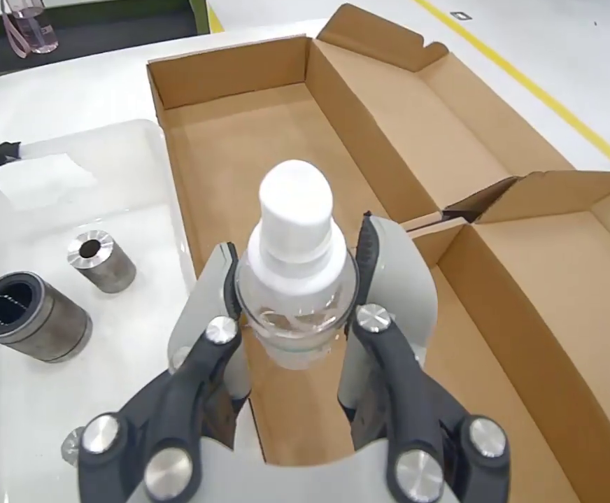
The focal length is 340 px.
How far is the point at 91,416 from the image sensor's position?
10.15 inches

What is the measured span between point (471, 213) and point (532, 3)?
9.927ft

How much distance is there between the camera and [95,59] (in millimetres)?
502

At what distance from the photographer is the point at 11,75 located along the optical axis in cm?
47.9

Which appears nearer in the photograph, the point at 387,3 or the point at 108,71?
the point at 108,71

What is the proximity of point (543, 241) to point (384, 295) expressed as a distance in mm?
275

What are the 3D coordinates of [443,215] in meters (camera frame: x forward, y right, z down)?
(0.287, 0.118, -0.030)

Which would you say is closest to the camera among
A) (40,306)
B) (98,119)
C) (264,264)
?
(264,264)

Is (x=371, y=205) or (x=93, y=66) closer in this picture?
(x=371, y=205)

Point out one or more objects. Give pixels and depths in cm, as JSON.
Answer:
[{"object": "white cap", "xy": [296, 194], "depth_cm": 7.5}, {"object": "dark linear bearing", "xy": [29, 319], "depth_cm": 22.5}, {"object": "steel bushing", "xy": [99, 259], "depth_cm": 27.2}]

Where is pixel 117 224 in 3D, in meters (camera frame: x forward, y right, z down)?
(0.348, -0.198, -0.027)

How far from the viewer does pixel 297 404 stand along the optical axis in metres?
0.263

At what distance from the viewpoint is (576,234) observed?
1.060 feet

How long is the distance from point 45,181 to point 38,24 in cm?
84.4

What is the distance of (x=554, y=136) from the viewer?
145.9 cm

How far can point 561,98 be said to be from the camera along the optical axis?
1.619m

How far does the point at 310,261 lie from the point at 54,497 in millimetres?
289

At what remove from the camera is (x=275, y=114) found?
1.449ft
